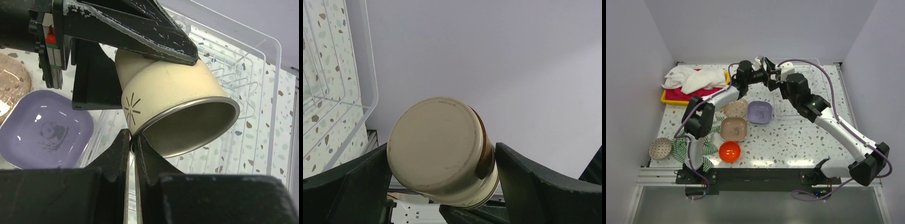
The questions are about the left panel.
- the beige cup @ [172, 93] est. width: 8.0 centimetres
- camera proximity the beige cup @ [172, 93] vs the dish rack @ [235, 69]: The beige cup
- camera range to the lilac plate @ [29, 133]: 38.9 centimetres
